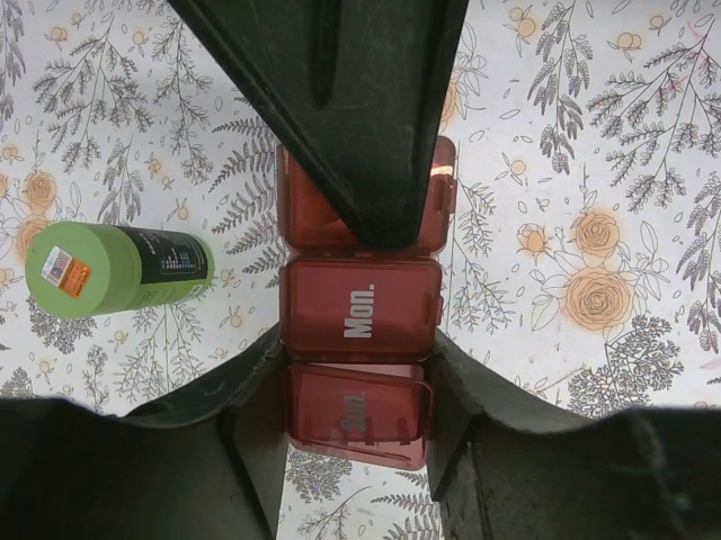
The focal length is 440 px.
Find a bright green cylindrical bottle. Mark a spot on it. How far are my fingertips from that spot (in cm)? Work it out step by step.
Where the fingertips would meet: at (356, 331), depth ≈ 14.9 cm
Bright green cylindrical bottle: at (114, 267), depth ≈ 21.8 cm
Forward = object depth - fingertip depth = 21.8 - 14.9 = 6.9 cm
Right of the fingertips ≈ -12.2 cm
Down from the fingertips ≈ -2.3 cm
Total distance = √(forward² + right² + down²) = √(6.9² + (-12.2)² + (-2.3)²) = 14.2 cm
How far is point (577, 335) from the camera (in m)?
0.281
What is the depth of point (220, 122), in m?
0.315
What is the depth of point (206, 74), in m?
0.315
